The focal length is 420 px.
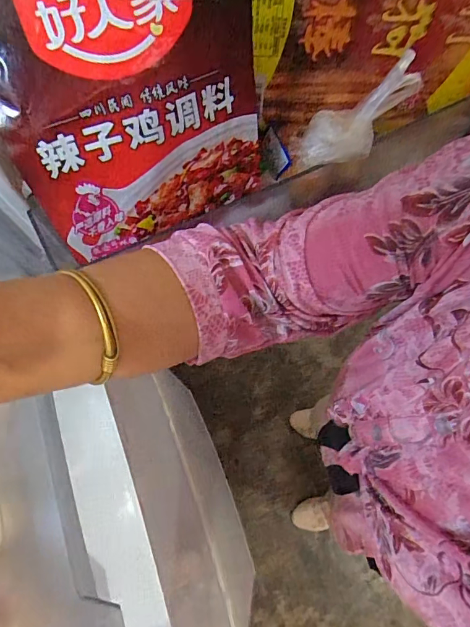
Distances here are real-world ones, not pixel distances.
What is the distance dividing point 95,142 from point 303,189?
0.523 feet

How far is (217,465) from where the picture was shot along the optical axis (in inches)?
50.92

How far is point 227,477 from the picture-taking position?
4.208 ft

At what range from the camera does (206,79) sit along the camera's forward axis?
0.262 meters

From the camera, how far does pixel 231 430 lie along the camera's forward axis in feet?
4.369

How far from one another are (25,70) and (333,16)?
0.201m

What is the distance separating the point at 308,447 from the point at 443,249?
115.4 cm

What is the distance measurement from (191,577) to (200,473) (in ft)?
0.888

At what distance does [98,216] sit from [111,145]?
5.2 cm

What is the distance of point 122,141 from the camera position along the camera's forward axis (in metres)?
0.265

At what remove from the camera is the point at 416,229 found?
23.1 centimetres

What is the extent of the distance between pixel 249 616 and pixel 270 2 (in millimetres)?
1336

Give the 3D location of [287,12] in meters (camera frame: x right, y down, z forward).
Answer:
(0.035, -0.200, 0.281)

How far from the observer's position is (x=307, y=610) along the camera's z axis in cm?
115.4

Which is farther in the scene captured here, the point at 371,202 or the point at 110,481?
the point at 110,481

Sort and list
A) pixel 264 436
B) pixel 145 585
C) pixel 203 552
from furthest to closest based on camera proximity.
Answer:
pixel 264 436
pixel 203 552
pixel 145 585

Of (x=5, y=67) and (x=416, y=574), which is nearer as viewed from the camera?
(x=5, y=67)

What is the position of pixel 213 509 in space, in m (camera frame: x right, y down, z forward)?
(-0.063, 0.579, 1.253)

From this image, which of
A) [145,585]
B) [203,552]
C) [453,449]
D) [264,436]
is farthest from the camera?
[264,436]

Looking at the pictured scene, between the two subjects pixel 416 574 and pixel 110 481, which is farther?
pixel 110 481

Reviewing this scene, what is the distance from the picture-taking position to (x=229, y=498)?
1.269 meters

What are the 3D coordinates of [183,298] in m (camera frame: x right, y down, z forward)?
(-0.030, -0.009, 0.242)

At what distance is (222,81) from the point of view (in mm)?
271
